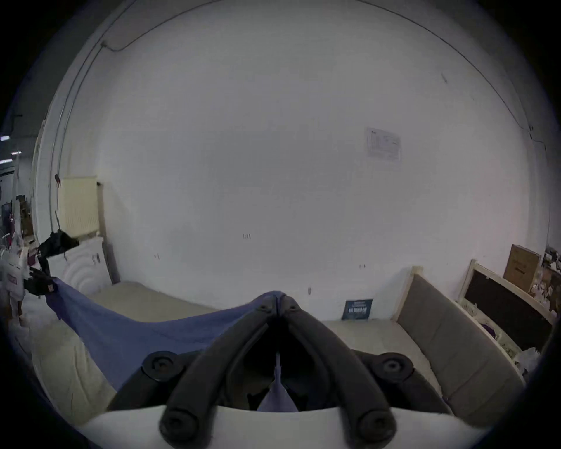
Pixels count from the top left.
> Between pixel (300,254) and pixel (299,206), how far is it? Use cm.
Approximately 24.4cm.
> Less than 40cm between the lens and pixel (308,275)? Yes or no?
no
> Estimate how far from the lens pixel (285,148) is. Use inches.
Maybe 29.4in.
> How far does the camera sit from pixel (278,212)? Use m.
Estimated at 0.805m.
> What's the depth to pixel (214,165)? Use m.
Roughly 0.755m from the viewpoint.
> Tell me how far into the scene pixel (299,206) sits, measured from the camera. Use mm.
Estimated at 801mm.
